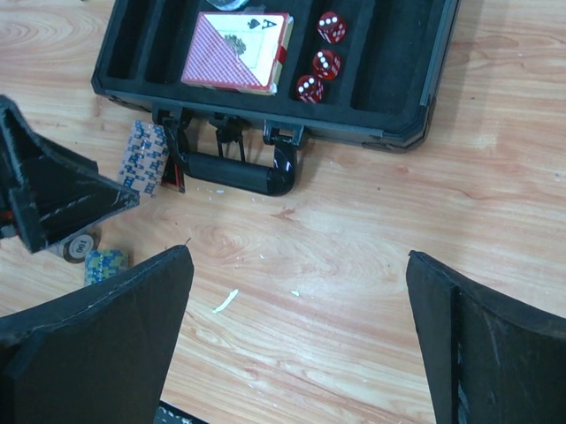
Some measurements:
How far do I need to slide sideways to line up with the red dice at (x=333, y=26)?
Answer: right: 2.2cm
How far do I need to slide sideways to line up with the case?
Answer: right: 4.9cm
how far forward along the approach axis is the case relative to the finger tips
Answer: approx. 15.0cm
